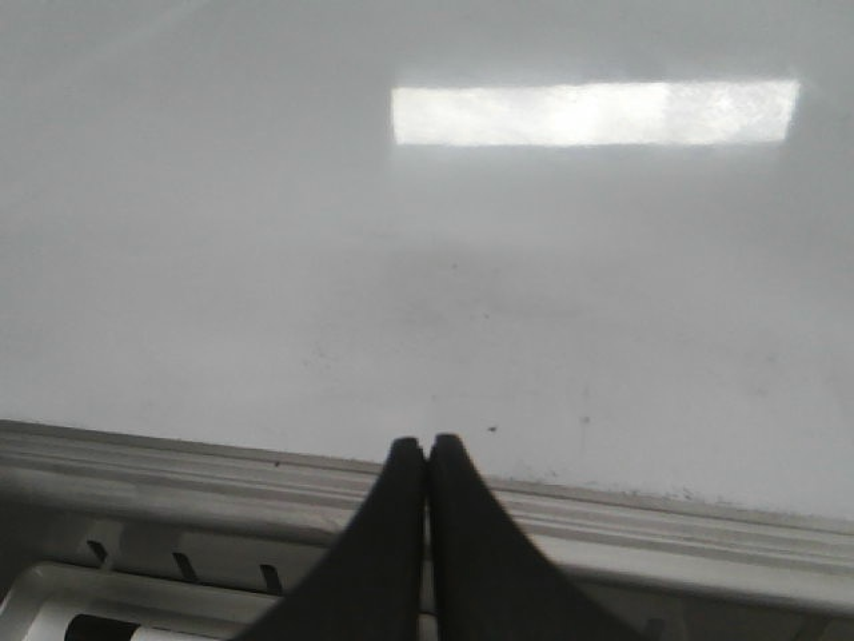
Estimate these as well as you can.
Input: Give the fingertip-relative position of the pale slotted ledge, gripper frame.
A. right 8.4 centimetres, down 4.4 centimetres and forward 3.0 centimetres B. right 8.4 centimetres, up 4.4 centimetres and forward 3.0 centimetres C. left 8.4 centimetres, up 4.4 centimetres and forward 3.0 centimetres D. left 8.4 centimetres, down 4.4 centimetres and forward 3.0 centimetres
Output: A
